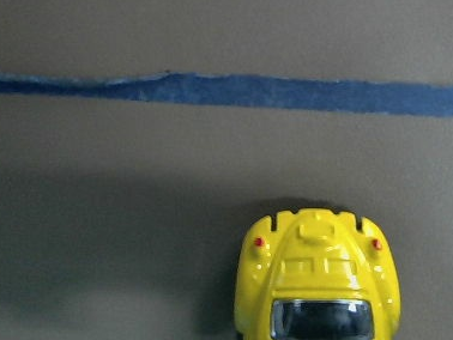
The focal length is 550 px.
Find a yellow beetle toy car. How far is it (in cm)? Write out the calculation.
Location: (318, 287)
Opposite edges: (236, 293), (399, 293)
Span in pixels = 399 − 236 = 163 px
Actual span ≈ 4.5 cm
Depth = focal length × actual span / span in pixels = 550 × 4.5 / 163 = 15.2 cm
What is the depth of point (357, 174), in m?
0.17
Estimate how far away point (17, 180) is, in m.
0.17
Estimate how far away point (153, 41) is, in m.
0.17
